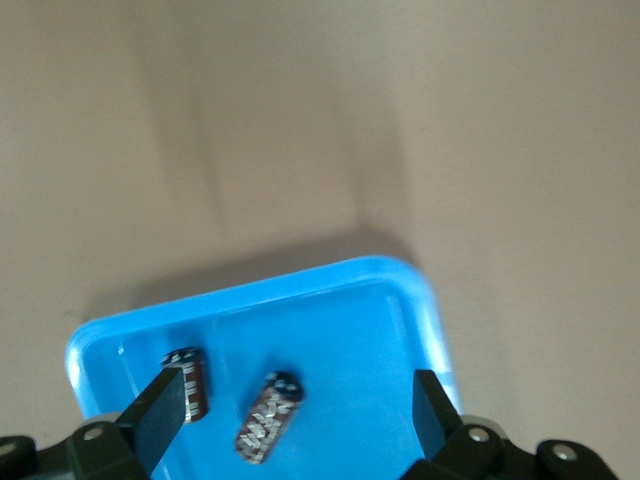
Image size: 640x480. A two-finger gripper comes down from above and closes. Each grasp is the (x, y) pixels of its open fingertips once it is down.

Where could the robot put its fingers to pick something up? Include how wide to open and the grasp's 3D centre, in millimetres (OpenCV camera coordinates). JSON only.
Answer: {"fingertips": [[232, 263], [244, 314]], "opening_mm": 37, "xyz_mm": [-59, 32, 272]}

